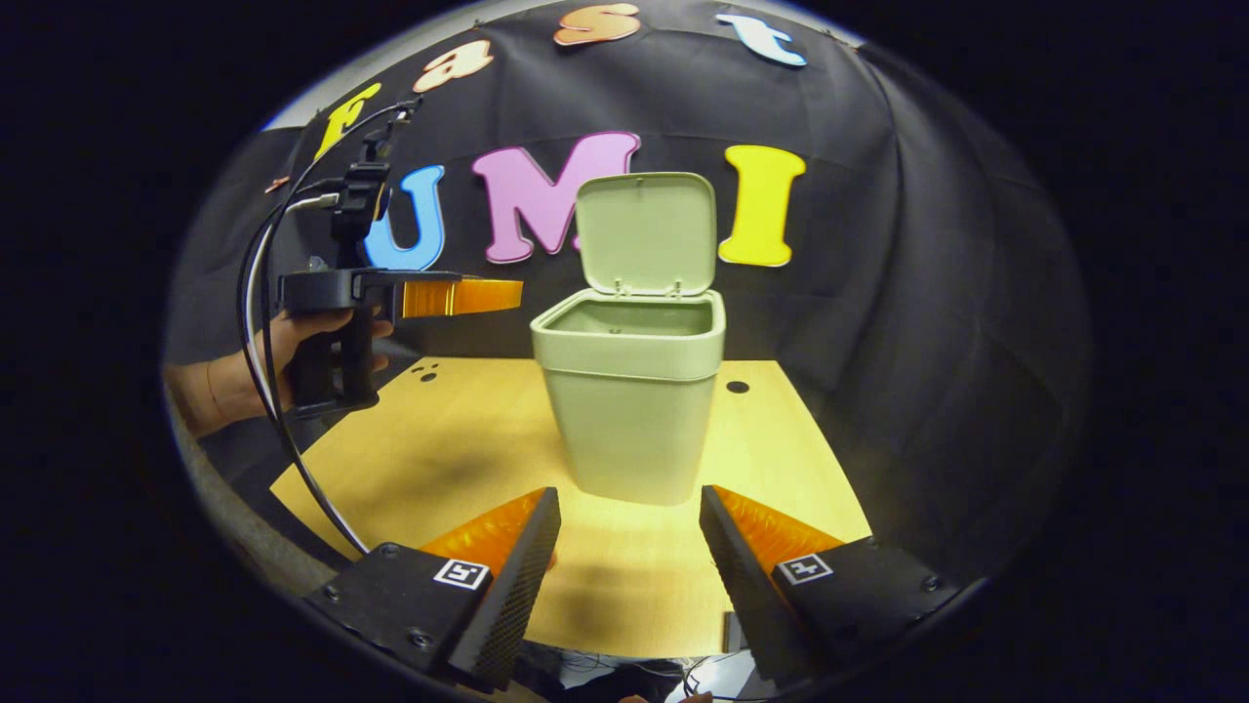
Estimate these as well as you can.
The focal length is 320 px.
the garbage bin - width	17.7 cm
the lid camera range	37.6 cm
